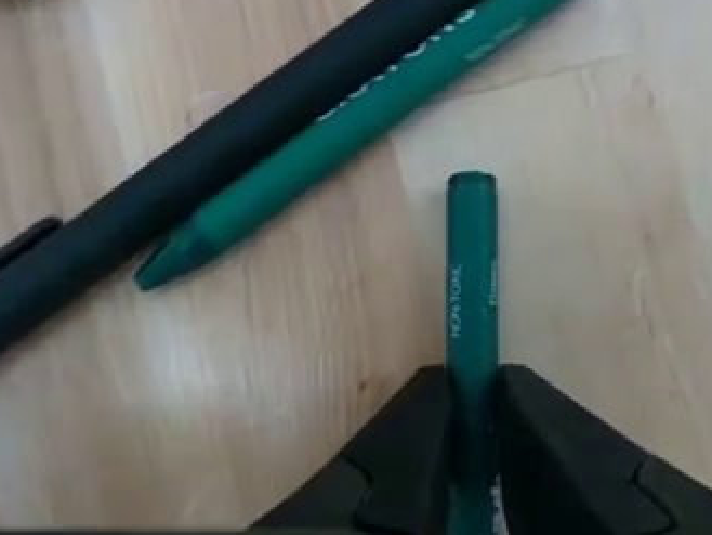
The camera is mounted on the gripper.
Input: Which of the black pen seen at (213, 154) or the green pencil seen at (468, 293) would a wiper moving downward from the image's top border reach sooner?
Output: the black pen
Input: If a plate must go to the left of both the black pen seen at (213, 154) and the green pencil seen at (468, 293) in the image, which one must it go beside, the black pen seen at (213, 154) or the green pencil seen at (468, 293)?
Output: the black pen
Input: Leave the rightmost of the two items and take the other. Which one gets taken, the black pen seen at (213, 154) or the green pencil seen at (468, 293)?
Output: the black pen
